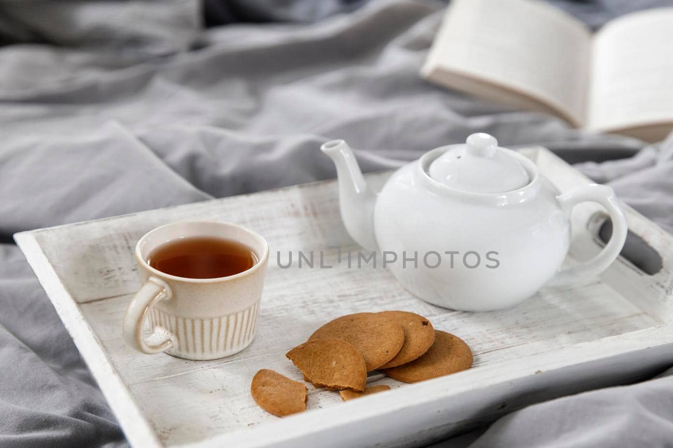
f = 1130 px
Need depth of the round cookie @ <365, 336> from the camera. I need it in cm. No need to be exact. Answer in JSON.
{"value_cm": 72}
From this vantage point, how far off is the white ceramic teapot? I need it in cm. No need to be exact. Answer in JSON.
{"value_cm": 72}
Looking at this photo, is the beige ceramic cup or the spot at <284, 249> farther from where the picture was taken? Answer in JSON.
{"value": "spot at <284, 249>"}
Where along the depth axis is the broken cookie piece @ <330, 364>, counting from the camera? I need it in cm. No need to be exact. Answer in JSON.
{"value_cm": 69}
whats closer to the camera the spot at <46, 163> or the teapot lid
Answer in JSON.
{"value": "teapot lid"}
what is distance of the spot at <69, 171> to the camera
I need it in cm. No need to be exact. Answer in JSON.
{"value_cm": 90}
